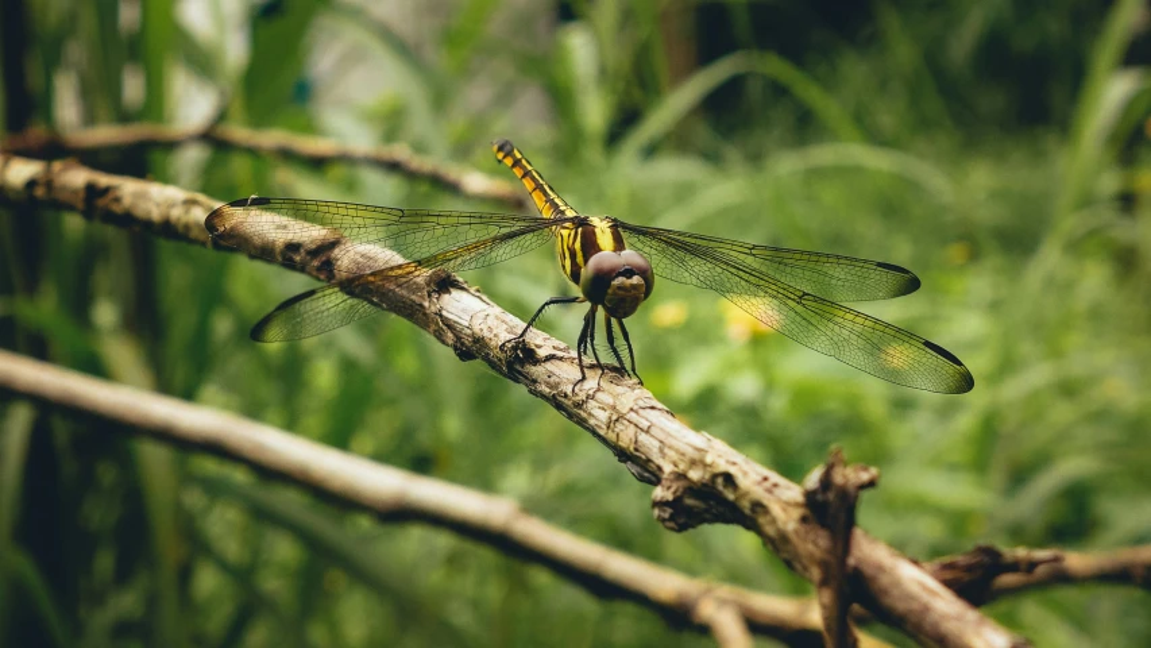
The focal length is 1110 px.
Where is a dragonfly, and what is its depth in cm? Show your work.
Position in the image: (588, 263)
Edge pixels: (205, 226), (972, 377)
Size in the image = sqrt((972 - 205)**2 + (377 - 226)**2) = 782 px
Actual size ~ 6.8 cm
Distance from the camera = focal length * actual size / size in the image = 1110 * 6.8 / 782 = 9.7 cm
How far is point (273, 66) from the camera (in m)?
0.13
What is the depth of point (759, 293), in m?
0.10
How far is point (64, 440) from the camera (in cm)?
12.6
